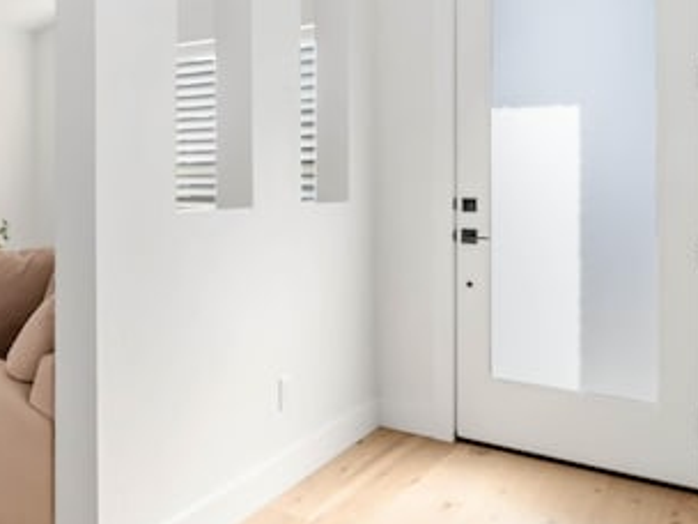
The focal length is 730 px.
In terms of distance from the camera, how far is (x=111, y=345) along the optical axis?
75.0 inches

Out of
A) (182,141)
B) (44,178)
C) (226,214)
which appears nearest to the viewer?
(226,214)

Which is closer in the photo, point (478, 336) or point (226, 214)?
point (226, 214)

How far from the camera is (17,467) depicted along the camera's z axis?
202 cm

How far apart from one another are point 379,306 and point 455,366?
1.38 feet

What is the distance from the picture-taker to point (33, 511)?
201cm

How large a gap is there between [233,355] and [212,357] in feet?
0.40

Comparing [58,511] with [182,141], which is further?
[182,141]

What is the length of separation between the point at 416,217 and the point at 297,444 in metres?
1.16

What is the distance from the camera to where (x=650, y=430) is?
3.03 metres

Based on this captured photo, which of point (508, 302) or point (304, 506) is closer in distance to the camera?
point (304, 506)

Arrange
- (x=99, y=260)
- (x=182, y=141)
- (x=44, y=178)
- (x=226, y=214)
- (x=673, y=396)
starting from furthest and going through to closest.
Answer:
(x=44, y=178) → (x=182, y=141) → (x=673, y=396) → (x=226, y=214) → (x=99, y=260)

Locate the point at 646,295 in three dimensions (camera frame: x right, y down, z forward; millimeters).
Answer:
(1080, 113, 3014)

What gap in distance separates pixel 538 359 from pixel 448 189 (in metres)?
0.79

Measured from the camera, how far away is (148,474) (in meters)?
2.06

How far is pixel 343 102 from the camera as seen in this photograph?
319 centimetres

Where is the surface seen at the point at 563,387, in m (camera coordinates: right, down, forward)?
(0.82, 0.49, 3.17)

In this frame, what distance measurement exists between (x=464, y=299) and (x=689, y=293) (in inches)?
32.3

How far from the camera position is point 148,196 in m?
2.02

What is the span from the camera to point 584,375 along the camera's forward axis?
124 inches

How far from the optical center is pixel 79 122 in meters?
1.83

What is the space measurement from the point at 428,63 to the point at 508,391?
1.44 metres

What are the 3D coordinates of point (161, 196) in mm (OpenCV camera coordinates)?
(-552, -192, 2077)
